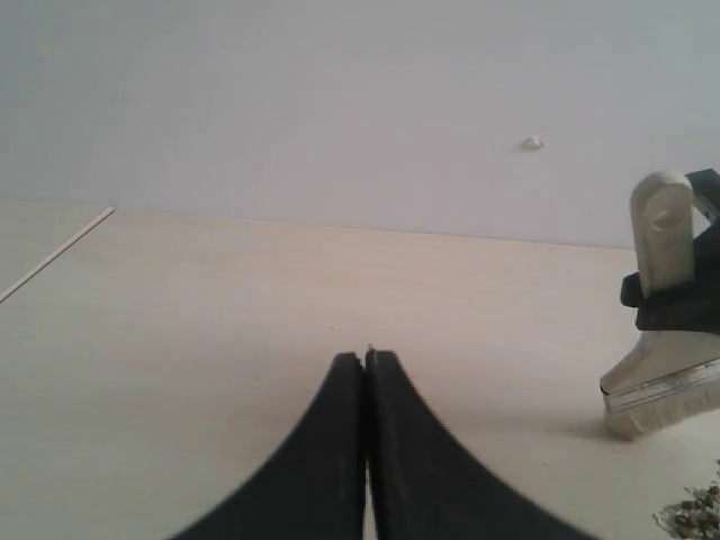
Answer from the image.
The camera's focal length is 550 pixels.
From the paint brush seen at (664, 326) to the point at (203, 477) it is 29.1 centimetres.
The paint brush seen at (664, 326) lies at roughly 30.6 centimetres from the camera.
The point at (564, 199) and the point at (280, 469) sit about 64.7 centimetres from each other.
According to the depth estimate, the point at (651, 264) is 29.5 centimetres from the camera.
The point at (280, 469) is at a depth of 7.4 centimetres.
